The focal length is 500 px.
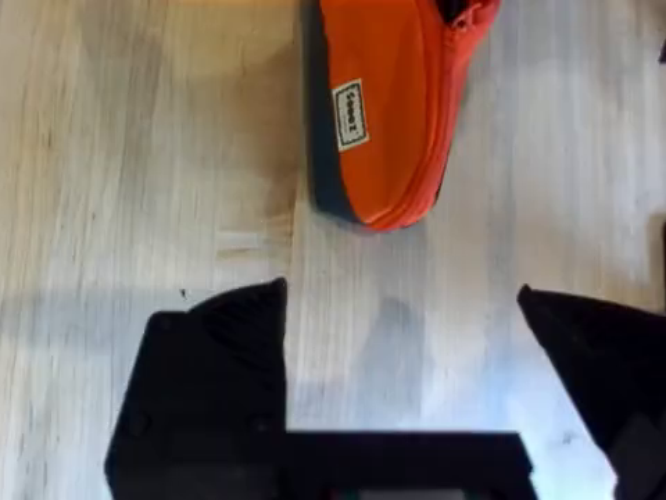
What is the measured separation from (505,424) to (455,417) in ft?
0.123

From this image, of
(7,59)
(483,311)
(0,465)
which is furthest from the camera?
(483,311)

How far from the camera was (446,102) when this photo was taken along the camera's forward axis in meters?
0.260

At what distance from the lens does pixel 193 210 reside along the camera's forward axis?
11.88 inches

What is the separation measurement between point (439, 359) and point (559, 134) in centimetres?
19.6

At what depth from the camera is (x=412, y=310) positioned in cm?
33.8

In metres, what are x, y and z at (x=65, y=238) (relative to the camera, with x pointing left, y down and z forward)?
(0.153, -0.007, 0.277)

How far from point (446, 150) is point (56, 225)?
219mm

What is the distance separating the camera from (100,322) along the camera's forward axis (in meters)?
0.277

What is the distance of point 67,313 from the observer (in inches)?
10.72

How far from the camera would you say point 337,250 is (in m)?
0.327

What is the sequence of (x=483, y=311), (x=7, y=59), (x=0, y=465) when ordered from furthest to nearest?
1. (x=483, y=311)
2. (x=7, y=59)
3. (x=0, y=465)

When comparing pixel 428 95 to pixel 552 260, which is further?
pixel 552 260

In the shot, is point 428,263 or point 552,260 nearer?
point 428,263

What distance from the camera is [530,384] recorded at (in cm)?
35.8

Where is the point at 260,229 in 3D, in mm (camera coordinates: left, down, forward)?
(46, -13, 313)

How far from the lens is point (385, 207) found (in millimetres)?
287

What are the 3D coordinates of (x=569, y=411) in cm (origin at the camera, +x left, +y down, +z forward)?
(-16.3, 11.2, 36.4)

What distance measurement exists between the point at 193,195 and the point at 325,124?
10.0cm

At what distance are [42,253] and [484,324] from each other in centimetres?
28.3

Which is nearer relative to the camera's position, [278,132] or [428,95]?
[428,95]

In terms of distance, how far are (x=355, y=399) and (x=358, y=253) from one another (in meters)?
0.092

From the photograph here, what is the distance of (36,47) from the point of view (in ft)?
0.939
